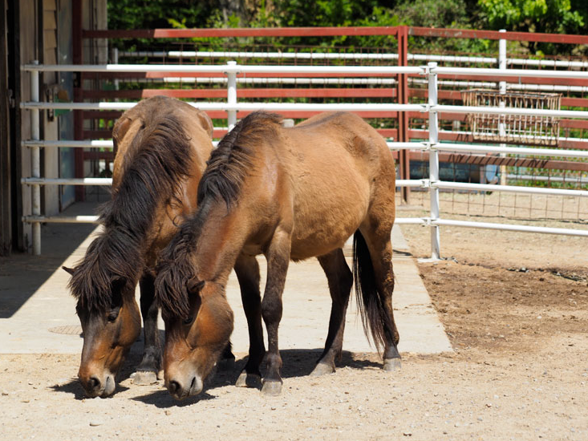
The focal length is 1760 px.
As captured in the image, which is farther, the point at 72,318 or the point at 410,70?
the point at 410,70

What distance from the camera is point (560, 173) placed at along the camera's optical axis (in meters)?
26.1

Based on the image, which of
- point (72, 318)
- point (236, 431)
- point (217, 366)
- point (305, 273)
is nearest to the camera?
point (236, 431)

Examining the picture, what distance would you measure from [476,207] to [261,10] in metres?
16.3

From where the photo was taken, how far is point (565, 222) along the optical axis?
21162mm

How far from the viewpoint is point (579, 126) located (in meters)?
24.1

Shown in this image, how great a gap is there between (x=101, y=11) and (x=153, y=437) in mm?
19608

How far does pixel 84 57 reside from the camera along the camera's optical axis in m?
23.9

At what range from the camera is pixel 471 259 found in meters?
17.5

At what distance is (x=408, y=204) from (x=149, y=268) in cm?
1406

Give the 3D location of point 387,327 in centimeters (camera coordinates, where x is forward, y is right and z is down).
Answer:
(1116, 59, 68)

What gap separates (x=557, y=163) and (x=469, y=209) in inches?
65.5

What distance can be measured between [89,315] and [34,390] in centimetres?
95

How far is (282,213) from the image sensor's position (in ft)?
31.8

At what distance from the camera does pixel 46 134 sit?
65.4ft

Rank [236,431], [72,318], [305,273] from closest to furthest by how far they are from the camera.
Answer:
[236,431] < [72,318] < [305,273]

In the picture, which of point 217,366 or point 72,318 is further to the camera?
point 72,318

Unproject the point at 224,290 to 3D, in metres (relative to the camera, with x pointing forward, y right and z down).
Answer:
(9.09, -0.36, 0.36)

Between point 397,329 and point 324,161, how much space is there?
5.73 feet

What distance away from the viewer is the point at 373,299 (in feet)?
37.3

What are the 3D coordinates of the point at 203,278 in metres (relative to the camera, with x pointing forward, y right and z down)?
(8.85, -0.46, 0.29)

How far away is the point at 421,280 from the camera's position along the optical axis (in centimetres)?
1566

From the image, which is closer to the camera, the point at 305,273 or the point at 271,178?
the point at 271,178
